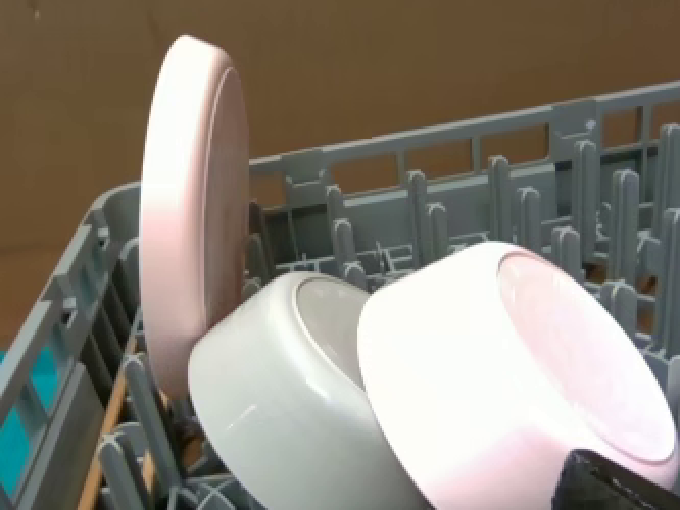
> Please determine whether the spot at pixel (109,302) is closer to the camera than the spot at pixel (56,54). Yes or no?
yes
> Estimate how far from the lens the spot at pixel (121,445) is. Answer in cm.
Looks like 24.0 cm.
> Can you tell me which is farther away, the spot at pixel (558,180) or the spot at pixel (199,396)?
The spot at pixel (558,180) is the farther one.
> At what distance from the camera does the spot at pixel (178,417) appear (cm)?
Approximately 35.4 cm.
